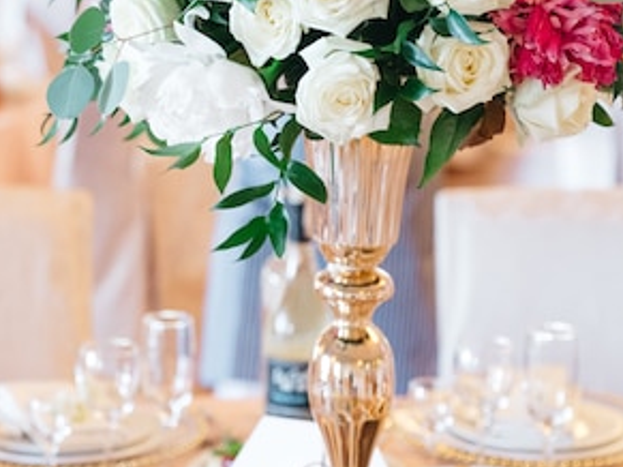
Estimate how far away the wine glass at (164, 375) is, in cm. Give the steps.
Opposite edges: (167, 309), (167, 426)
True size ≈ 15.4 cm
Apparent size = 426 − 309 = 117 px
Focal length ≈ 1760 px
Depth = focal length × true size ÷ apparent size = 1760 × 15.4 ÷ 117 = 231.7 cm
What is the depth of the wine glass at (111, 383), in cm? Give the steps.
Opposite edges: (110, 338), (110, 429)
True size ≈ 11.9 cm
Apparent size = 429 − 338 = 91 px
Depth = focal length × true size ÷ apparent size = 1760 × 11.9 ÷ 91 = 230.2 cm
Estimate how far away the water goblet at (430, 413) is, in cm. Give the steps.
Opposite edges: (430, 376), (430, 441)
True size ≈ 8.7 cm
Apparent size = 441 − 376 = 65 px
Depth = focal length × true size ÷ apparent size = 1760 × 8.7 ÷ 65 = 235.6 cm
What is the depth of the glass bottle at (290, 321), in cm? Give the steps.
Opposite edges: (294, 196), (294, 418)
True size ≈ 28.6 cm
Apparent size = 418 − 196 = 222 px
Depth = focal length × true size ÷ apparent size = 1760 × 28.6 ÷ 222 = 226.7 cm
